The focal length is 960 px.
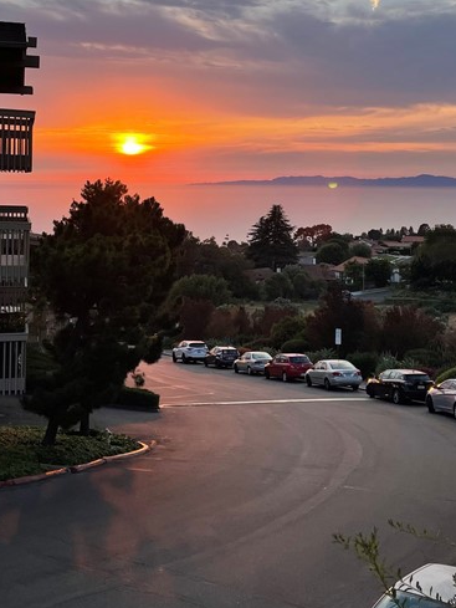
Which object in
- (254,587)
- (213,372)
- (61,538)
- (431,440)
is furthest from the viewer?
(213,372)

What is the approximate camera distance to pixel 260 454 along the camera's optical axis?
2492 cm

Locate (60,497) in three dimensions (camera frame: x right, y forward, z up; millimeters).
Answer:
(-3273, 19343, -3731)

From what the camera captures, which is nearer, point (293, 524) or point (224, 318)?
point (293, 524)

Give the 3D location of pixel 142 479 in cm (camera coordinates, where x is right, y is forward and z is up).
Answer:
(-187, 2151, -376)

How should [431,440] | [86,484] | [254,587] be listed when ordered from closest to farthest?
1. [254,587]
2. [86,484]
3. [431,440]

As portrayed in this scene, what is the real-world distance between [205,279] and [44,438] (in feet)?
180

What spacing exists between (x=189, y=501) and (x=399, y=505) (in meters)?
4.00

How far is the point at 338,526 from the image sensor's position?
17.0m

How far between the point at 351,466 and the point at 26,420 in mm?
12917

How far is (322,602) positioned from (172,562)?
2748 millimetres

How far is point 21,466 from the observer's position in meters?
21.3

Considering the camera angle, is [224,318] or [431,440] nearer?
[431,440]

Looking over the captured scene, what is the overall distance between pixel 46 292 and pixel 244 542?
953 centimetres

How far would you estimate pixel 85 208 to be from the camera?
28.4m

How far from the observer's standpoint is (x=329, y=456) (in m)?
24.4

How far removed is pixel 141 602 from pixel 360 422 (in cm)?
1949

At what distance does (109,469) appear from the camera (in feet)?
74.8

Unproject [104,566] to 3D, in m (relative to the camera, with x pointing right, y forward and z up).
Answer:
(-1.78, 14.45, -3.74)

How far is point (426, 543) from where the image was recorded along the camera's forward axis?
15.4 m

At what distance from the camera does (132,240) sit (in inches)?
952

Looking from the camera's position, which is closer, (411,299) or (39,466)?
(39,466)

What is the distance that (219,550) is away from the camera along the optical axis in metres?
15.4
